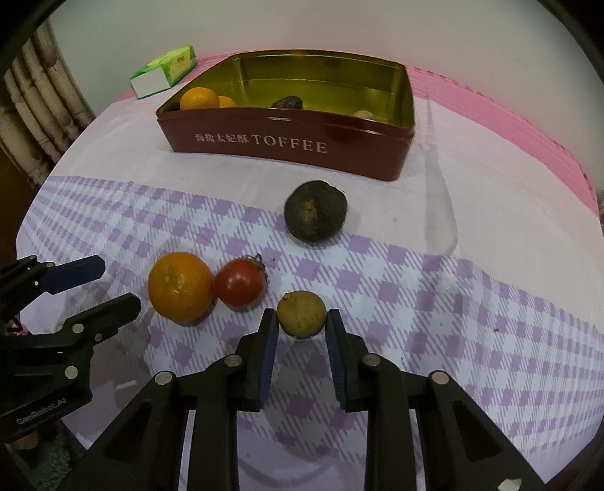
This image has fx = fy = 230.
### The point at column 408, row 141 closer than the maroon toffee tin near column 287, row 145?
Yes.

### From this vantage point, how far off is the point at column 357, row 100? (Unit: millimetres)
226 mm.

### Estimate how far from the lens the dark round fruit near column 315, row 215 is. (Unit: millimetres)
133 mm.

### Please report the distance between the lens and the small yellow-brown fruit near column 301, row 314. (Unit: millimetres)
110 mm.

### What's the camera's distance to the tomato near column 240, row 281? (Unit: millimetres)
119 mm.

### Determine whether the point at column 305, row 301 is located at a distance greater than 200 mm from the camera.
No.

